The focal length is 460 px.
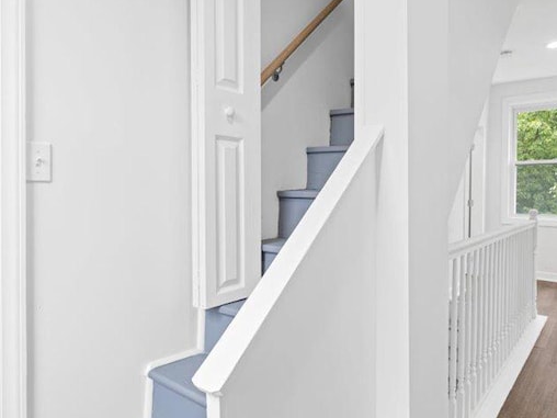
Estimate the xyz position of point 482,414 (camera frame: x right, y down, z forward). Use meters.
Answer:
(1.01, 1.01, 2.36)

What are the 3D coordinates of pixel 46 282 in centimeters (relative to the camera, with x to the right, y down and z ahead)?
(-78, 25, 149)

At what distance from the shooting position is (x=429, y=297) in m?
1.50

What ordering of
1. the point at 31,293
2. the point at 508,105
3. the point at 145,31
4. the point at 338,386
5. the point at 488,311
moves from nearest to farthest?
the point at 338,386 < the point at 31,293 < the point at 145,31 < the point at 488,311 < the point at 508,105

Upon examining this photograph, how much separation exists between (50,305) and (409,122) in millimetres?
1295

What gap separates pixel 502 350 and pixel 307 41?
7.23 feet

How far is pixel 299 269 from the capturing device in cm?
105

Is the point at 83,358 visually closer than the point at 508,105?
Yes

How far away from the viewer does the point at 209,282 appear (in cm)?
188

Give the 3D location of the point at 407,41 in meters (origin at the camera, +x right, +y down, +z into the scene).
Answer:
(0.37, -0.48, 1.30)

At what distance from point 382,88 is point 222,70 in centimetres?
80

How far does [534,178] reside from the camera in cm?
576

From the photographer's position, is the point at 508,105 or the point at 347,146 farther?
the point at 508,105

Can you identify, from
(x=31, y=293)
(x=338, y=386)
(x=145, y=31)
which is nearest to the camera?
(x=338, y=386)

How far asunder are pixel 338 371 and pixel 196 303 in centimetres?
85

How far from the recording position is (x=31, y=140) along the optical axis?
1.43 m

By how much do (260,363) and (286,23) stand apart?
2084 millimetres

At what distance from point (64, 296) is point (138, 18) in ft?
3.53

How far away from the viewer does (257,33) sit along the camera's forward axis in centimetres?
206

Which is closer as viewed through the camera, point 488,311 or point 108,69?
point 108,69

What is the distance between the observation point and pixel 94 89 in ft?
5.22

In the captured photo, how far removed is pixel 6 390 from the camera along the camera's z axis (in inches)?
54.4

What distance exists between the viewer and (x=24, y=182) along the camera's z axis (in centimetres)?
140
